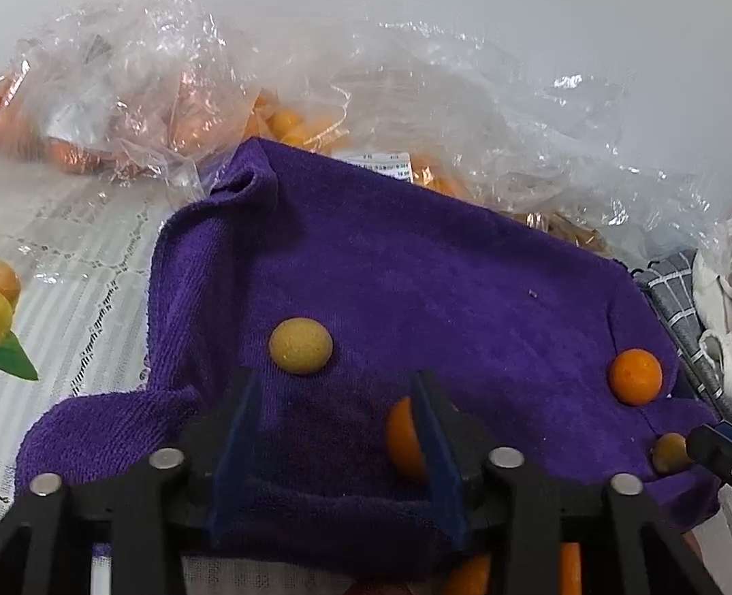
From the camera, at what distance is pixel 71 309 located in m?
0.149

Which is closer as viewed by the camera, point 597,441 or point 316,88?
point 597,441

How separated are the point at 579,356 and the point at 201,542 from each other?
0.859 feet

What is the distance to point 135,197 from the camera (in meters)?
0.211

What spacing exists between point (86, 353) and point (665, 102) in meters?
0.559

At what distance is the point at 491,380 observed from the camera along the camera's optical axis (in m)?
0.213

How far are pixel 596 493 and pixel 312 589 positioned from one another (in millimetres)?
97

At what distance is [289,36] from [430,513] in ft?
1.081

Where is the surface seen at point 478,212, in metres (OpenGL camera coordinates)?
(0.078, 0.058, -0.281)

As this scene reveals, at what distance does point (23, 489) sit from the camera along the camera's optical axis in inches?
3.30

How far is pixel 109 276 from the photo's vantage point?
0.556ft

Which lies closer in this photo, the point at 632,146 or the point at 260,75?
the point at 260,75

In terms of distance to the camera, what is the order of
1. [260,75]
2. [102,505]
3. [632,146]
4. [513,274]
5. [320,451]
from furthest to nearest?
[632,146], [513,274], [260,75], [320,451], [102,505]

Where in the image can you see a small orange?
(404,439)

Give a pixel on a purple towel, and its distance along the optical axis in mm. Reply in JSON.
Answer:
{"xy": [410, 276], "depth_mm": 251}

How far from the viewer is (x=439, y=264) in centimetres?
27.2

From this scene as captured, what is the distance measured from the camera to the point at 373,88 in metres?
0.269

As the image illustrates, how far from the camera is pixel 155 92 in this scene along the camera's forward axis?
7.98 inches

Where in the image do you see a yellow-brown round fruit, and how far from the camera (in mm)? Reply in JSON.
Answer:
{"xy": [301, 345], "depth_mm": 161}

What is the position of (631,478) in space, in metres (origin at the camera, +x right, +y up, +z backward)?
(0.057, -0.039, -0.070)
